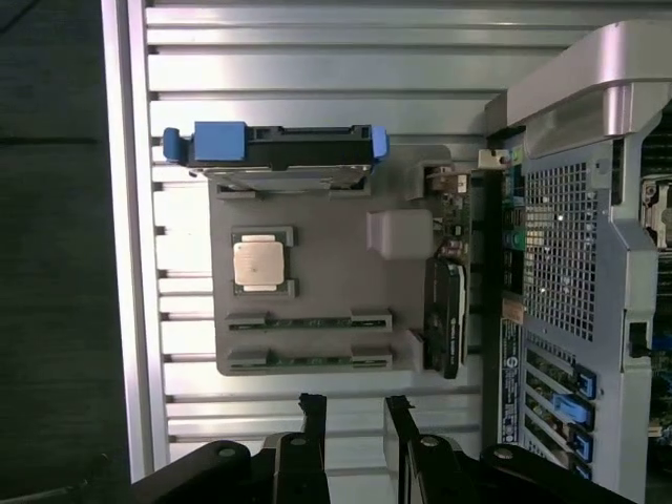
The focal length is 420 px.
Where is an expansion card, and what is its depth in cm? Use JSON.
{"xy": [446, 314], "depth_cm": 31.2}
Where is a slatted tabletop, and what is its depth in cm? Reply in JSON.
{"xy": [189, 106], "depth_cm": 36.7}
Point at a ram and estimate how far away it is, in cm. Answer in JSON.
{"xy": [310, 361], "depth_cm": 37.4}
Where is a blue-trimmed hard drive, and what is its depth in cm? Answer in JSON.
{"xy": [276, 158], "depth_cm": 22.0}
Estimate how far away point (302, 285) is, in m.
0.374
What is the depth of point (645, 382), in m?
0.226
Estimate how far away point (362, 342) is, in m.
0.381
